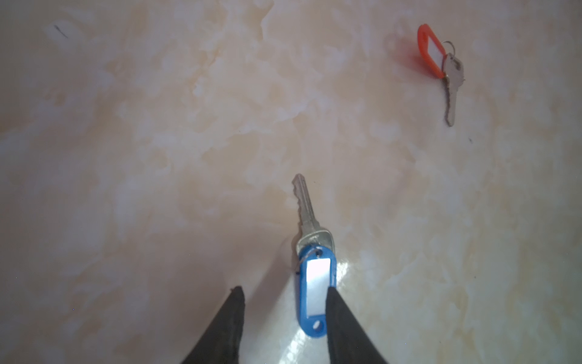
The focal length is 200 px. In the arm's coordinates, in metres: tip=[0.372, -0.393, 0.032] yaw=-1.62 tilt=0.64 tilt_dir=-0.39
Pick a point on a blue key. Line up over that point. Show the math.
Blue key: pixel (316, 293)
Going straight down, the gripper lands at: (272, 284)
Gap right in the picture ≈ 0.025 m
Gap up in the picture ≈ -0.006 m
Picture right, in the arm's axes = (cos(yaw), sin(yaw)) = (cos(-1.62), sin(-1.62)) = (-0.049, -0.999)
Picture up, in the arm's axes = (-sin(yaw), cos(yaw)) = (0.999, -0.049)
Move = gap right · picture right + gap up · picture up = 0.025 · (-0.049, -0.999) + (-0.006) · (0.999, -0.049) = (-0.007, -0.025) m
New position = tip + move = (0.372, -0.393) + (-0.007, -0.025) = (0.365, -0.418) m
Distance to move = √((-0.007)² + (-0.025)²) = 0.026 m
Lined up to begin with (within 0.02 m)? 0.026 ≥ 0.02, so no
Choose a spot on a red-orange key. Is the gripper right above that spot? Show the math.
Red-orange key: pixel (429, 52)
Going straight down, the gripper lands at: (272, 284)
Gap right in the picture ≈ 0.111 m
Gap up in the picture ≈ 0.142 m
Picture right, in the arm's axes = (cos(yaw), sin(yaw)) = (cos(-1.62), sin(-1.62)) = (-0.049, -0.999)
Picture up, in the arm's axes = (-sin(yaw), cos(yaw)) = (0.999, -0.049)
Move = gap right · picture right + gap up · picture up = 0.111 · (-0.049, -0.999) + 0.142 · (0.999, -0.049) = (0.136, -0.118) m
New position = tip + move = (0.372, -0.393) + (0.136, -0.118) = (0.508, -0.511) m
Distance to move = √(0.136² + (-0.118)²) = 0.180 m
Lined up (within 0.02 m)? 0.180 ≥ 0.02, so no
